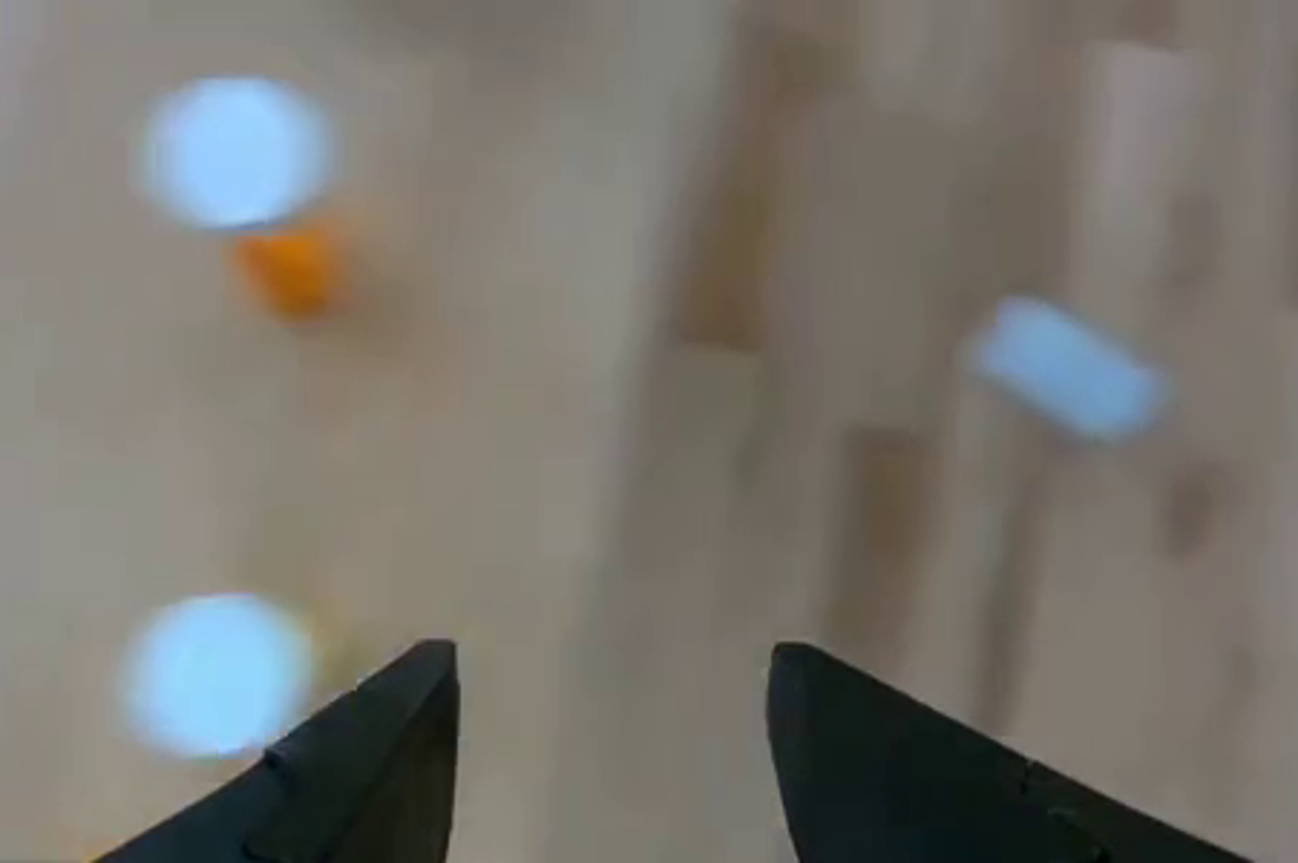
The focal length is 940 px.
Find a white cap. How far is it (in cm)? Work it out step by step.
Location: (237, 142)
Opposite edges: (238, 79), (238, 228)
Apparent span = 228 - 79 = 149 px
Actual span ~ 2.6 cm
Depth = focal length * actual span / apparent span = 940 * 2.6 / 149 = 16.4 cm
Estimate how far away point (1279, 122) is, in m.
0.407
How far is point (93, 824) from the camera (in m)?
0.204
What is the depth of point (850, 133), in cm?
39.0
